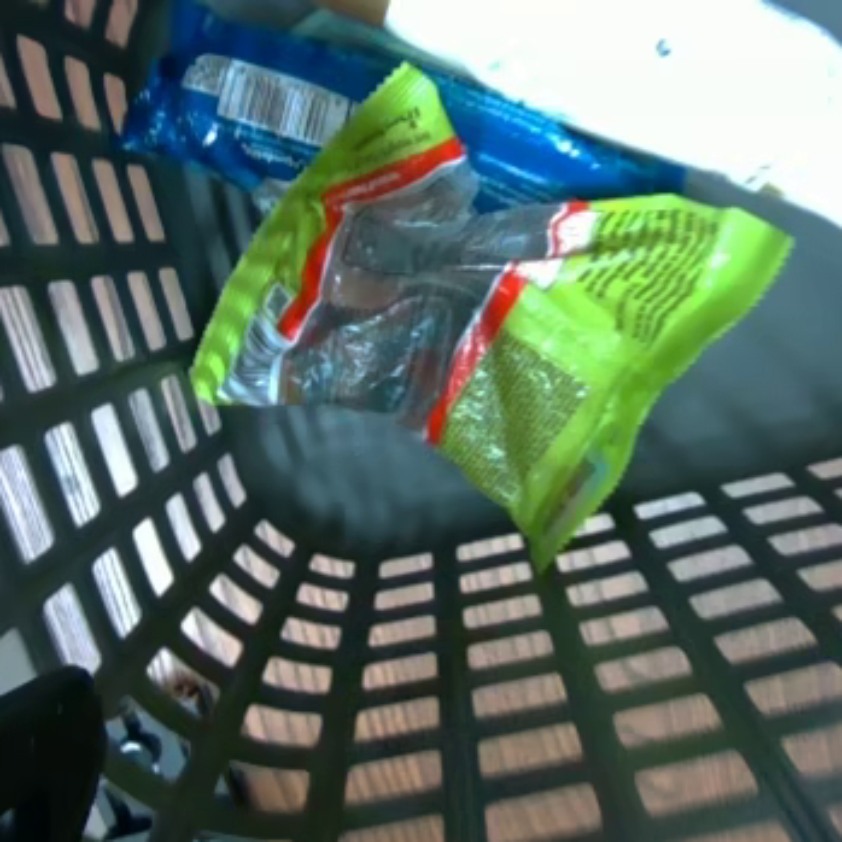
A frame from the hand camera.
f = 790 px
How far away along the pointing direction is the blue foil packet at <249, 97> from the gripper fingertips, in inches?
7.3 inches
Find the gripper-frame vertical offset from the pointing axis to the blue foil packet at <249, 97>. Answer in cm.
Up: 6.1 centimetres
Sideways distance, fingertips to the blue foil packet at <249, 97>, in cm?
Left: 7.6 centimetres
